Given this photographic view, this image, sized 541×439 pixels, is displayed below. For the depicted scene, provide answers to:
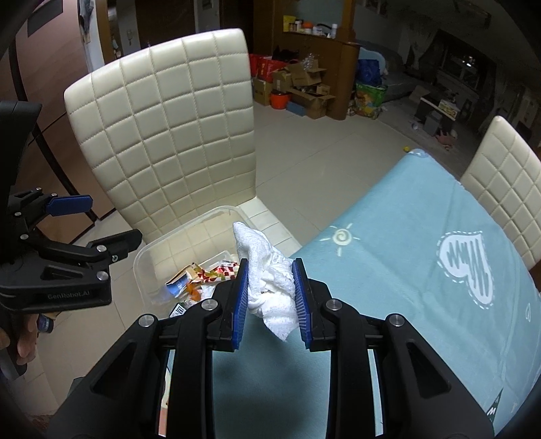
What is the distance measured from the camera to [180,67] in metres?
0.29

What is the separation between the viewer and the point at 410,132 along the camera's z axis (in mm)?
1987

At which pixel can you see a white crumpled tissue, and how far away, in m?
[268, 278], 0.111 m

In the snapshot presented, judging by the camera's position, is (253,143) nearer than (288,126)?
Yes

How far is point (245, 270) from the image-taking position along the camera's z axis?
0.350 feet

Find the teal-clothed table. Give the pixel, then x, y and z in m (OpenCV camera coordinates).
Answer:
[405, 270], at (0.166, 0.065, 0.209)

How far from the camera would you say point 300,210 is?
123.3 centimetres

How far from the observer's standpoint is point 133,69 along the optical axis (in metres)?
0.25

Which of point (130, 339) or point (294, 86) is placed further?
point (294, 86)

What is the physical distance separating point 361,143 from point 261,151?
0.94 metres

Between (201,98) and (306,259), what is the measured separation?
0.36 m

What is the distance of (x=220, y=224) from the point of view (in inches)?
18.55

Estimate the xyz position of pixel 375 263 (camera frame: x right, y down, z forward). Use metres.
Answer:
(0.122, 0.054, 0.216)

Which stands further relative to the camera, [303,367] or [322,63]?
[322,63]

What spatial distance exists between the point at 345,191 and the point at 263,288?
52.71 inches

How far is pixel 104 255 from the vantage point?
3.76 inches

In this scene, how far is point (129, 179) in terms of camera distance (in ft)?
1.22

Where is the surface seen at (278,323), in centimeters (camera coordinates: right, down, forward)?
(0.5, 5.6, 10.0)

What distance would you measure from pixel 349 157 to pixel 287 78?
3.356 feet
